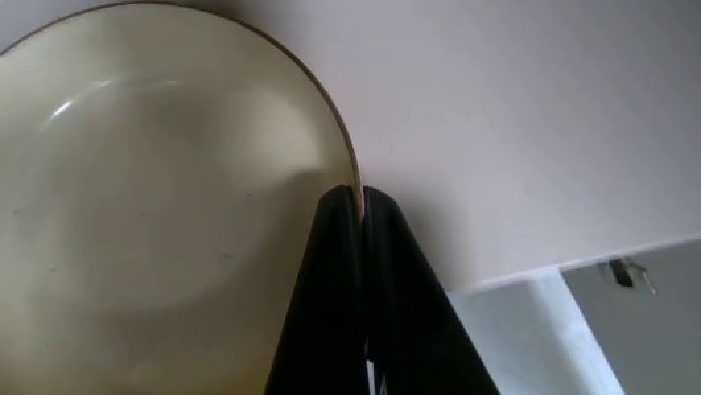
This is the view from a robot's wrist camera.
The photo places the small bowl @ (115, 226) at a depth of 16 centimeters.
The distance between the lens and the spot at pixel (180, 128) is 16 centimeters.
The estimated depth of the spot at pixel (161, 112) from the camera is 16 centimeters.
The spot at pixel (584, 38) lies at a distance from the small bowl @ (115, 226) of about 19 centimeters.
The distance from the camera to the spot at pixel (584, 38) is 16 centimeters.
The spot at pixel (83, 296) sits 16 centimeters from the camera.
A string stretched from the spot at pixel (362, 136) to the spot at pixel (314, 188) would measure 3 centimeters.
